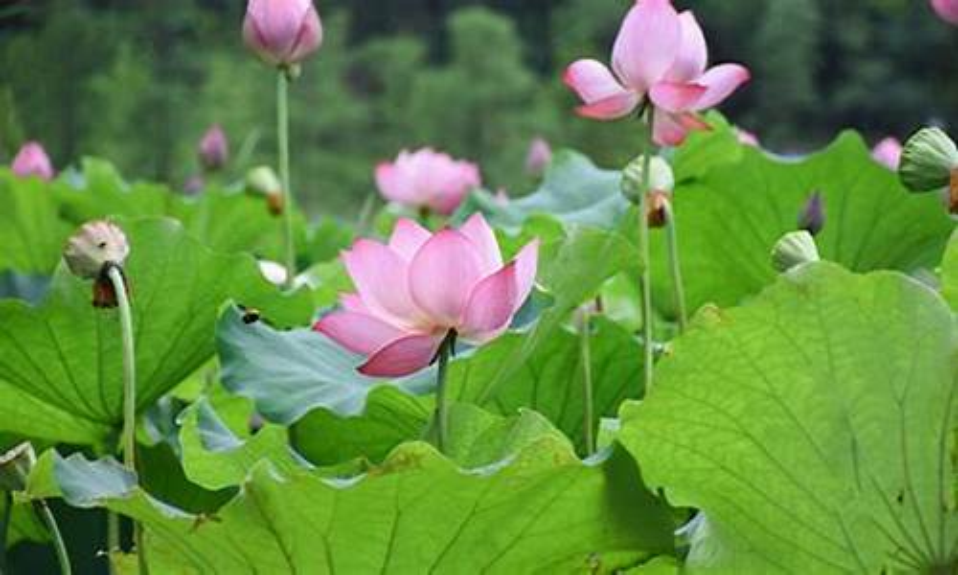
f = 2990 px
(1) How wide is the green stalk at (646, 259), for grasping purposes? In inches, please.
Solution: 0.4
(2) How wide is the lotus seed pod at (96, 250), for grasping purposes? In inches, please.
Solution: 2.2
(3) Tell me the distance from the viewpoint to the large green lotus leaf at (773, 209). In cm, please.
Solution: 370.6
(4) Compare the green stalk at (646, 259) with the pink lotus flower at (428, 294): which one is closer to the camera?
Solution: pink lotus flower
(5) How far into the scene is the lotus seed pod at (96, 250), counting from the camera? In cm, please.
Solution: 260.5
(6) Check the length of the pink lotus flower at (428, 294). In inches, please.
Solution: 7.7
